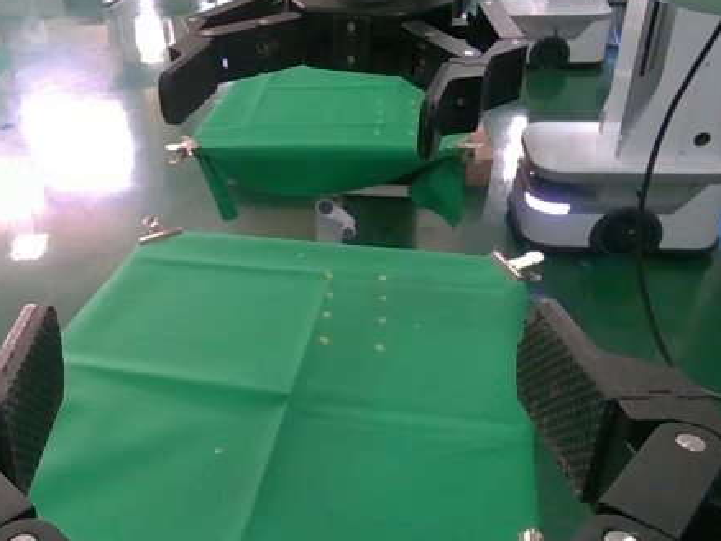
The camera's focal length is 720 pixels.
Prompt: distance from camera to the surface at (91, 479)?
Response: The surface at (91, 479) sits about 75.4 cm away.

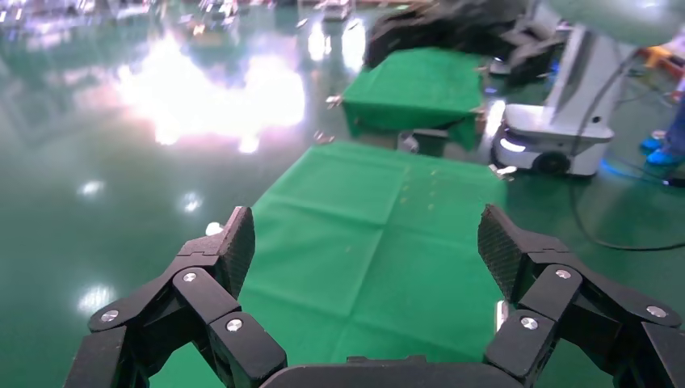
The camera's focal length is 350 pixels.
Prompt: distance from camera to the surface at (426, 44)?
Response: The surface at (426, 44) sits about 33.9 cm away.

